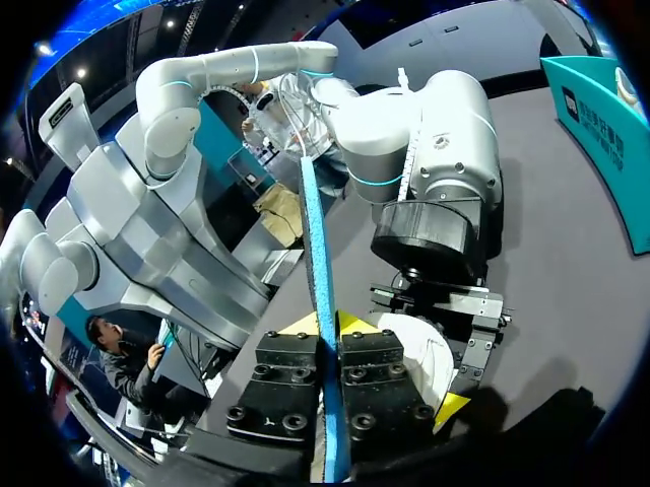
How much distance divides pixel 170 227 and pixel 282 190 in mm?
1666

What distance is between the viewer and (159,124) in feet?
0.79

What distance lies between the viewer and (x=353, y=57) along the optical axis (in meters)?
1.81

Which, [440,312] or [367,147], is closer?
[440,312]

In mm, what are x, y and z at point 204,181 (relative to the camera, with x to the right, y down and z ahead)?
(-390, -165, 579)

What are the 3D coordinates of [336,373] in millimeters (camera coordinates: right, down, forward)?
(4, 68, 89)

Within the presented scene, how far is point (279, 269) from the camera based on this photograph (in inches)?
40.33

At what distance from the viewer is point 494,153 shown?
0.15 metres

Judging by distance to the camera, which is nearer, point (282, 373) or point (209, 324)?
point (282, 373)

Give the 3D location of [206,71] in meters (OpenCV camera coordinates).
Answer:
(-0.239, -0.316, 0.278)

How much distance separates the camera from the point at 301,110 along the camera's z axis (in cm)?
123.6

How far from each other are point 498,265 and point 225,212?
1075 mm

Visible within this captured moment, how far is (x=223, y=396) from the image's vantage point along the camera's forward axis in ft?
0.97

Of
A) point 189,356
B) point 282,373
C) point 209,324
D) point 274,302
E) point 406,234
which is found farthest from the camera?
point 189,356

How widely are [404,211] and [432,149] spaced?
0.10 m

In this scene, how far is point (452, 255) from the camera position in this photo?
10.3 cm

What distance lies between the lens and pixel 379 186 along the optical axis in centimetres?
30.0

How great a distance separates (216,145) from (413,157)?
7.523 feet

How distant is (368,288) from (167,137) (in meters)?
0.43

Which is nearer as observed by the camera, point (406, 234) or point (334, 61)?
point (406, 234)

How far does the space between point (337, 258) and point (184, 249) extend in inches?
18.65

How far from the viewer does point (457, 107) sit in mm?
165

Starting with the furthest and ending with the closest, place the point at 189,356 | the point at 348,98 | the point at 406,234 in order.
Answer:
1. the point at 189,356
2. the point at 348,98
3. the point at 406,234
